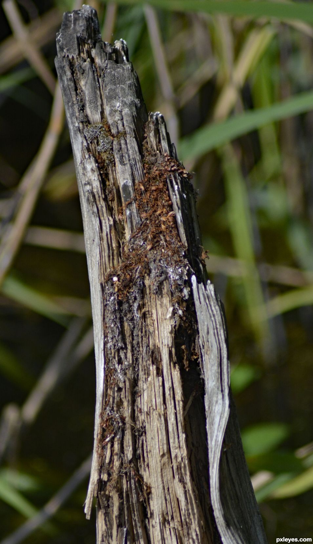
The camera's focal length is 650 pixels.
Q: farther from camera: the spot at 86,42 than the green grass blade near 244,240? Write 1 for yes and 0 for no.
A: 0
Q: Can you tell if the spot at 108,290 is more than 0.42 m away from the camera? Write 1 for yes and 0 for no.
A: 0
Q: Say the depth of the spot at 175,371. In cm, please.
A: 28.0 cm
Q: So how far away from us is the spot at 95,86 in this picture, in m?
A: 0.293 m
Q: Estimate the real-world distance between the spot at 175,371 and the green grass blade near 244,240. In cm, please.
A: 33.0 cm
